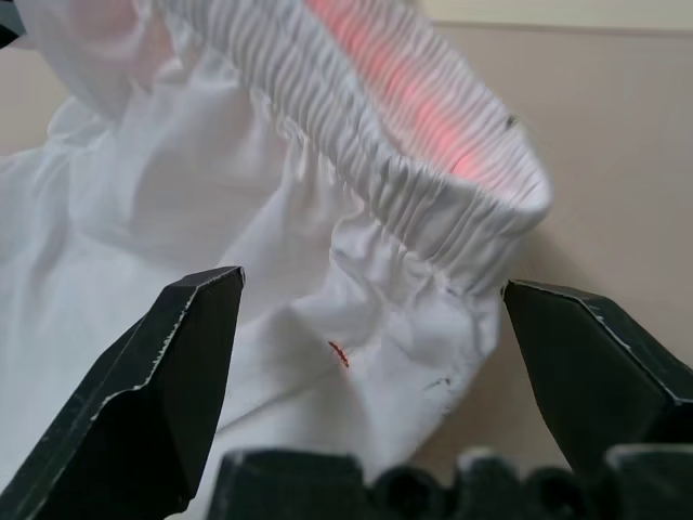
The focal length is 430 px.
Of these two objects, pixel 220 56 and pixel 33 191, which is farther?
pixel 33 191

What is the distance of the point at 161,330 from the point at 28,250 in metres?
0.185

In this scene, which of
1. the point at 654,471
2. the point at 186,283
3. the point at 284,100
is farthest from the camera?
the point at 284,100

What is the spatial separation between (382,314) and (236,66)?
78mm

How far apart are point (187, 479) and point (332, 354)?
0.054 metres

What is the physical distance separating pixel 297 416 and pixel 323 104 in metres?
0.081

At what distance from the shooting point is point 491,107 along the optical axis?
103 mm

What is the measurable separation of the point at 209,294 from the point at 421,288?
48 mm

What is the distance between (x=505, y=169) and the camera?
93 mm

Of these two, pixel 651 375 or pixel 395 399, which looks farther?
pixel 395 399

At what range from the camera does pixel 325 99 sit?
0.106 metres

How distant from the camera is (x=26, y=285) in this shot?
201 millimetres

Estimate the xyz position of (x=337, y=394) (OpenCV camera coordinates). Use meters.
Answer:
(-0.001, 0.036, 0.113)

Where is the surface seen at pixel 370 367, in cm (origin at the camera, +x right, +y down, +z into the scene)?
(0.8, 2.8, 11.0)

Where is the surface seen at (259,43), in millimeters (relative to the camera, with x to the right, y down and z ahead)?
(-21, -55, 109)

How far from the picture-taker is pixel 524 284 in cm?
8.6

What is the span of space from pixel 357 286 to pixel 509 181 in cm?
4.4

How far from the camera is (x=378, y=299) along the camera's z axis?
109mm

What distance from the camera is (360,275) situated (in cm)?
10.9

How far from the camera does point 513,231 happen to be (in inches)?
3.42

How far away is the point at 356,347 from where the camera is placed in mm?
114

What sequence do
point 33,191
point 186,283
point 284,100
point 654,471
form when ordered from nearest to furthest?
point 654,471 → point 186,283 → point 284,100 → point 33,191
